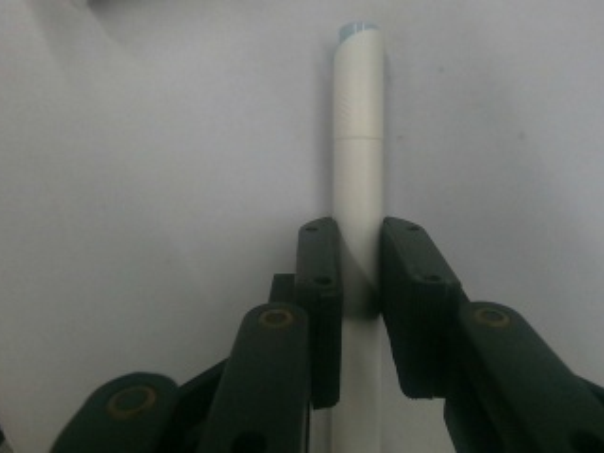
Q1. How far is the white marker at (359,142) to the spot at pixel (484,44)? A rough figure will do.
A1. 2 inches

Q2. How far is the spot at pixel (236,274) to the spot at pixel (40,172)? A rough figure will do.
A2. 2 inches

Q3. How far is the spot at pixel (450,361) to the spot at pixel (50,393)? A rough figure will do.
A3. 4 inches

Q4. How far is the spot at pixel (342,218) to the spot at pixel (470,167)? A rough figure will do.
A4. 2 inches

